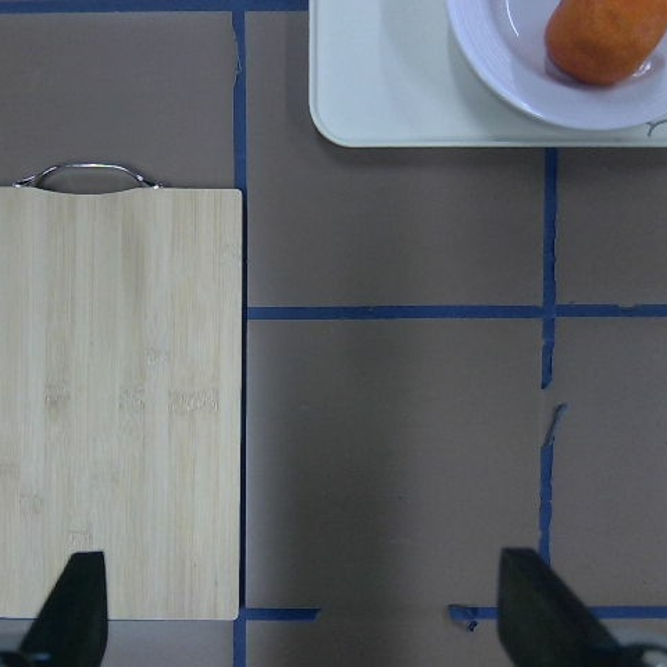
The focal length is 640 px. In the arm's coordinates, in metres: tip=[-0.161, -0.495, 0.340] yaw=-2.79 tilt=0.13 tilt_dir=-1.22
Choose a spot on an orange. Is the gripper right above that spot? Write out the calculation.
Orange: pixel (599, 40)
Going straight down, the gripper lands at: (267, 417)
Gap right in the image: about 0.231 m
Gap up in the image: about 0.260 m
Image right, in the arm's axes = (cos(yaw), sin(yaw)) = (cos(-2.79), sin(-2.79)) = (-0.939, -0.344)
Image up, in the arm's axes = (-sin(yaw), cos(yaw)) = (0.344, -0.939)
Move = gap right * image right + gap up * image up = 0.231 * (-0.939, -0.344) + 0.260 * (0.344, -0.939) = (-0.127, -0.324) m
Goal = tip + move = (-0.161, -0.495) + (-0.127, -0.324) = (-0.288, -0.819) m
Distance to move = sqrt((-0.127)^2 + (-0.324)^2) = 0.348 m
Lined up (within 0.02 m)? 0.348 >= 0.02, so no
